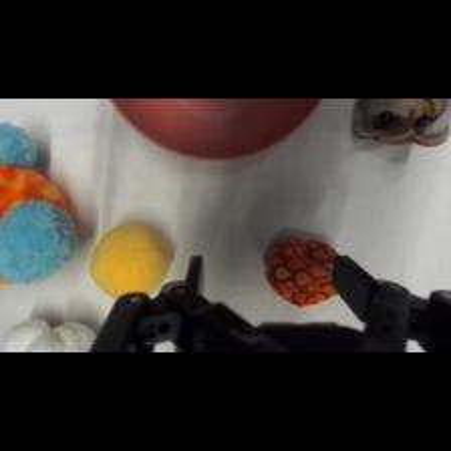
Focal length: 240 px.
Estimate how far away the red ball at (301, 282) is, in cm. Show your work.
Physical size ≈ 5.9 cm
Edge pixels: (301, 240), (301, 307)
Size in pixels = 307 − 240 = 67 px
Distance from the camera = focal length × physical size ÷ size in pixels = 240 × 5.9 ÷ 67 = 21.1 cm
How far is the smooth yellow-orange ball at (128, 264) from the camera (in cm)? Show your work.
Physical size ≈ 6.3 cm
Edge pixels: (107, 293), (154, 230)
Size in pixels = √((154 − 107)² + (293 − 230)²) = 79 px
Distance from the camera = focal length × physical size ÷ size in pixels = 240 × 6.3 ÷ 79 = 19.1 cm
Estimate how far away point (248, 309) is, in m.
0.265
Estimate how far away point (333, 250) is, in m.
0.224
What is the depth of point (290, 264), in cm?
21.1
